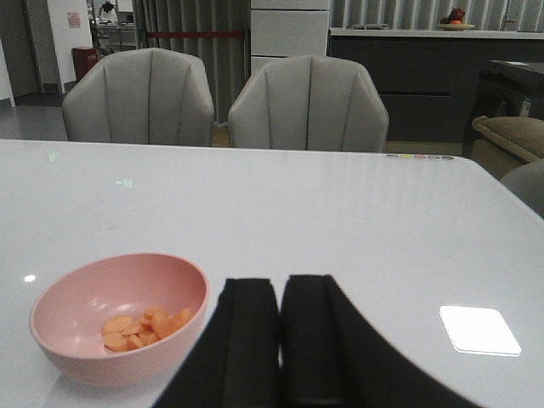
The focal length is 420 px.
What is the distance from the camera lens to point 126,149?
2.959 feet

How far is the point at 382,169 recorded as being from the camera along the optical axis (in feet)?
2.630

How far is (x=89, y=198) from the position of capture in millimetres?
657

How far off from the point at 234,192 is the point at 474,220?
36.5cm

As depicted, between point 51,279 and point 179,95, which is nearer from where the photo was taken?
point 51,279

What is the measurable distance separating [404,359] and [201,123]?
3.944 feet

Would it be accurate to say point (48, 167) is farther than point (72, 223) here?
Yes

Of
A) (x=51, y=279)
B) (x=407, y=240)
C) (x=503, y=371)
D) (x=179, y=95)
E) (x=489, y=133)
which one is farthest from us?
(x=489, y=133)

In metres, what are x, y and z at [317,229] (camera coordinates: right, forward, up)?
(0.066, 0.572, -0.049)

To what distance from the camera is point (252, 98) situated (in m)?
1.216

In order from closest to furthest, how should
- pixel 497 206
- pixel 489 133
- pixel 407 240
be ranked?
pixel 407 240 → pixel 497 206 → pixel 489 133

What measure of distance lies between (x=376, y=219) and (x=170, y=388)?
1.829ft

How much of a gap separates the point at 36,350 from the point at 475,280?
44.3 cm

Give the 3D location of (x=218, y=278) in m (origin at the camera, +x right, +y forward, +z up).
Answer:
(-0.056, 0.461, -0.093)

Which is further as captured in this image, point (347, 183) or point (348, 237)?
point (347, 183)

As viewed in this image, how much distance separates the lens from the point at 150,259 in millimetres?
397

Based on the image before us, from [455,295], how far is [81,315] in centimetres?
36.6

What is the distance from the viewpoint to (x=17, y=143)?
929mm

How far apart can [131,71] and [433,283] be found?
1.152 m

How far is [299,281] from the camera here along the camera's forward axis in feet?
0.371

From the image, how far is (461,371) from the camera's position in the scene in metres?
0.348

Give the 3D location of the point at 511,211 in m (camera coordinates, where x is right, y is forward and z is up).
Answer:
(0.365, 0.638, -0.026)

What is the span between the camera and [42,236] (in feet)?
1.777
